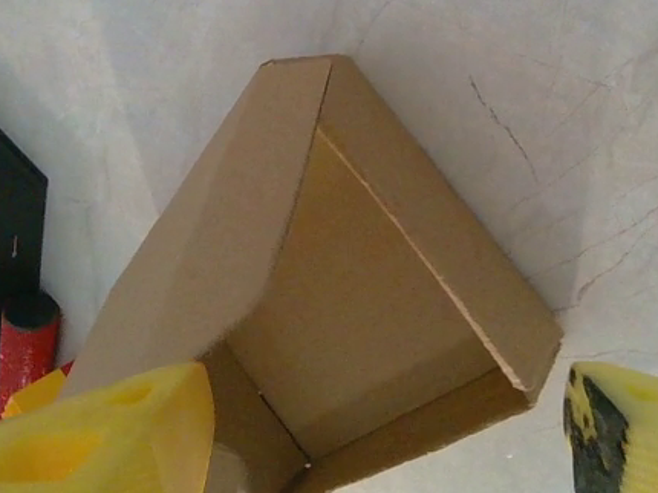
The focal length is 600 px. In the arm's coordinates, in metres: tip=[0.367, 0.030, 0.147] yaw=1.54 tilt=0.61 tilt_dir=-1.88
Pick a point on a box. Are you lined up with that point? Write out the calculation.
Box: at (354, 288)
Spot straight below the gripper: (611, 169)
Error right in the image ≈ -0.107 m
Error up in the image ≈ -0.074 m
Image right, in the arm's axes = (cos(yaw), sin(yaw)) = (cos(1.54), sin(1.54)) = (0.031, 1.000)
Image up, in the arm's axes = (-sin(yaw), cos(yaw)) = (-1.000, 0.031)
Move = error right × image right + error up × image up = -0.107 × (0.031, 1.000) + (-0.074) × (-1.000, 0.031) = (0.071, -0.109) m
Target = tip + move = (0.367, 0.030) + (0.071, -0.109) = (0.438, -0.079) m
Distance to move = √(0.071² + (-0.109)²) = 0.130 m
Lined up (within 0.02 m)? 0.130 ≥ 0.02, so no
